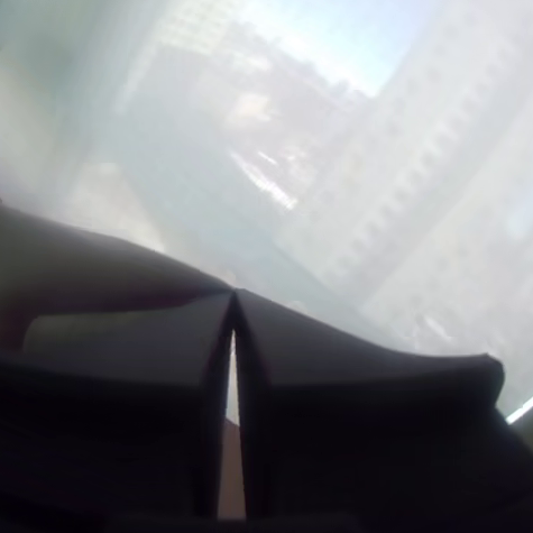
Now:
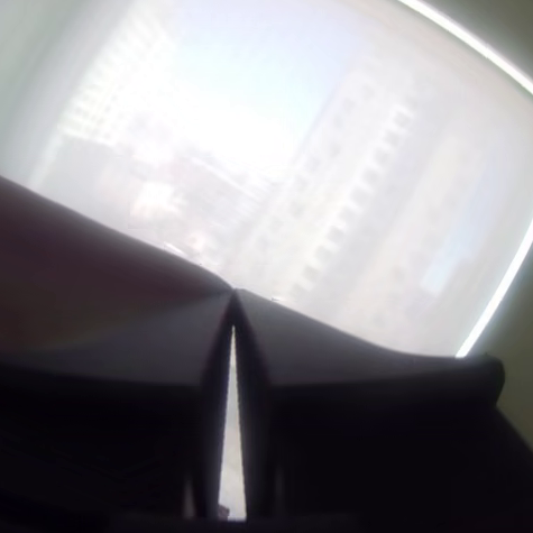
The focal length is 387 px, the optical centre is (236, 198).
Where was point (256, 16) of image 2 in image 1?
out of view
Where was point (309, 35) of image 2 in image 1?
out of view
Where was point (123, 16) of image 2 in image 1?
out of view
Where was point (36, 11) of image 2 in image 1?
out of view
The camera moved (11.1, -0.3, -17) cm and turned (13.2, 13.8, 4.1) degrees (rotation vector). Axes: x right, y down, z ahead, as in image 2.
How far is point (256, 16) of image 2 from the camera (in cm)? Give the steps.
Match in image 1: out of view, so can't triangulate
Depth by eye ≈ 84.7 cm
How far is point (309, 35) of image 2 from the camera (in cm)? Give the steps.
Match in image 1: out of view, so can't triangulate
Depth by eye ≈ 82.9 cm
